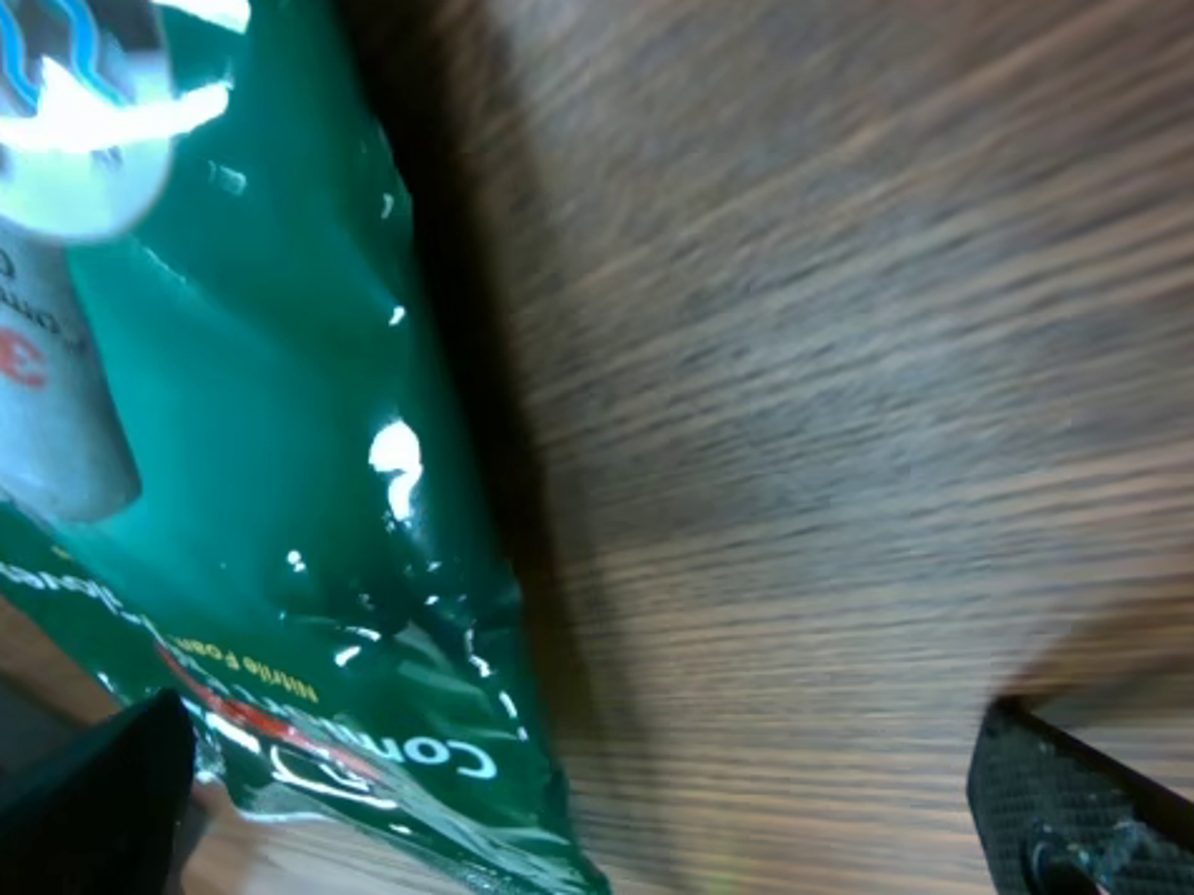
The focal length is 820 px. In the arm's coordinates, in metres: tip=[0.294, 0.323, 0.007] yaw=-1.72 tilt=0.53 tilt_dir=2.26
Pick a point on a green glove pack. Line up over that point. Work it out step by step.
Green glove pack: at (114, 352)
Where the gripper would land: (635, 606)
Offset right in the image ≈ -0.046 m
Offset up in the image ≈ 0.045 m
Image right, in the arm's axes = (cos(yaw), sin(yaw)) = (cos(-1.72), sin(-1.72)) = (-0.149, -0.989)
Image up, in the arm's axes = (-sin(yaw), cos(yaw)) = (0.989, -0.149)
Move = offset right × image right + offset up × image up = -0.046 × (-0.149, -0.989) + 0.045 × (0.989, -0.149) = (0.051, 0.039) m
Target = tip + move = (0.294, 0.323) + (0.051, 0.039) = (0.345, 0.362) m
Length of the move = √(0.051² + 0.039²) = 0.064 m
Lined up before moving (within 0.02 m)? 0.064 ≥ 0.02, so no
